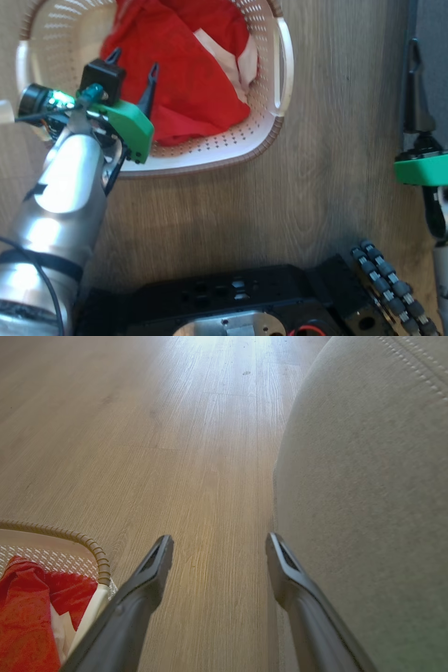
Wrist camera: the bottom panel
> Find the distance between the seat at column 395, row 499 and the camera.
Around 115mm
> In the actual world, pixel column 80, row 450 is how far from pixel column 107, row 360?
Around 578mm
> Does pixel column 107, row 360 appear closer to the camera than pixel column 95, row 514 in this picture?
No
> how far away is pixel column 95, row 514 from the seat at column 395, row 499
Around 483mm
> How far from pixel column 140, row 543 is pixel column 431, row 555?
Around 407mm
